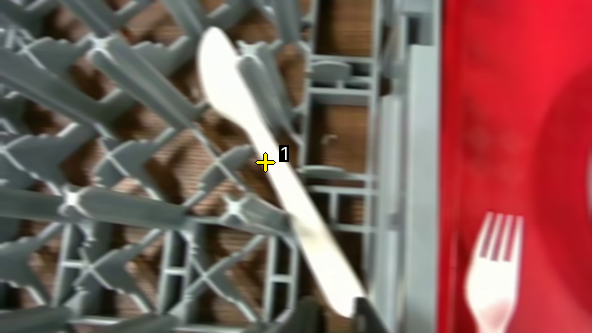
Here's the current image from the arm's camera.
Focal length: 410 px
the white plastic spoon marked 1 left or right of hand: left
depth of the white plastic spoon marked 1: 196 mm
